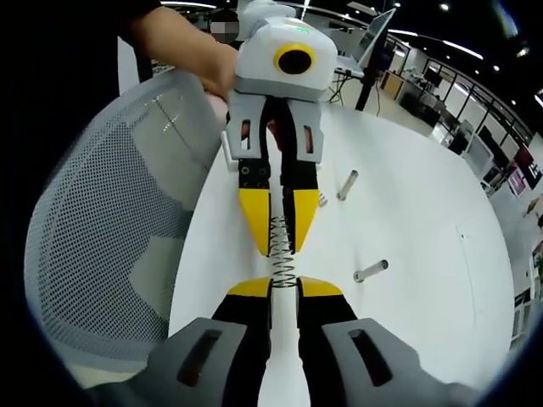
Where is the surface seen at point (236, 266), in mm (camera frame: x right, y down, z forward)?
(-50, 78, 198)

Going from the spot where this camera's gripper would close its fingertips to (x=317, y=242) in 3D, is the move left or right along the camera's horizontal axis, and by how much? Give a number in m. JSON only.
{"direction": "right", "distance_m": 0.047}

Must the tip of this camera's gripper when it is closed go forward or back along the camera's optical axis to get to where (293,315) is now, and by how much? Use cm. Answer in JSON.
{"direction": "forward", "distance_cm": 4.5}

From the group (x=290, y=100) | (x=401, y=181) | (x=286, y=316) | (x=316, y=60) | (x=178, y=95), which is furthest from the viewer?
(x=401, y=181)

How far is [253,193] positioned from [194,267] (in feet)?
0.44

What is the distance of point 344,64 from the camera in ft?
1.28

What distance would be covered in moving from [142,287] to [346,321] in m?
0.23

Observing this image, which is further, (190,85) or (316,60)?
(190,85)

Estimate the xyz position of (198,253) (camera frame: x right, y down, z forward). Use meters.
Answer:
(-0.099, 0.066, 0.199)

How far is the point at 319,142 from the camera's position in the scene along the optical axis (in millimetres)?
141

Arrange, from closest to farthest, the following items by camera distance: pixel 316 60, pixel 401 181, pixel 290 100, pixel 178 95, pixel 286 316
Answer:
pixel 316 60 < pixel 290 100 < pixel 286 316 < pixel 178 95 < pixel 401 181

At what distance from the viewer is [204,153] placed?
297 mm

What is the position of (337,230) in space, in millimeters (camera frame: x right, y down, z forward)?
(83, 43, 245)

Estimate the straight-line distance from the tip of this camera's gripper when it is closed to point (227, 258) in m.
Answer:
0.10

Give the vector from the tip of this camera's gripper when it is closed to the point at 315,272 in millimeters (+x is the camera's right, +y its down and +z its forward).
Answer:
(40, 27, 79)

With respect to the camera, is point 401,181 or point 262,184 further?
point 401,181

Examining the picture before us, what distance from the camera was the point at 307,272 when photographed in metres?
0.20

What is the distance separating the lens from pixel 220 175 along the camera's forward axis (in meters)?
0.28

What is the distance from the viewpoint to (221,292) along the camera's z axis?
0.18 meters

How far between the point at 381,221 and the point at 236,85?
0.28 m

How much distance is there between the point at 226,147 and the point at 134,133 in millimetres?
158

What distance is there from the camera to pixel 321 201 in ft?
0.86

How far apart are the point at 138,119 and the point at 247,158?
0.18 m

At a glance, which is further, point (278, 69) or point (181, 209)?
point (181, 209)

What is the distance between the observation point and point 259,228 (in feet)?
0.41

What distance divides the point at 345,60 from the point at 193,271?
0.71 meters

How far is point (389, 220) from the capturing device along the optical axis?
26.6 cm
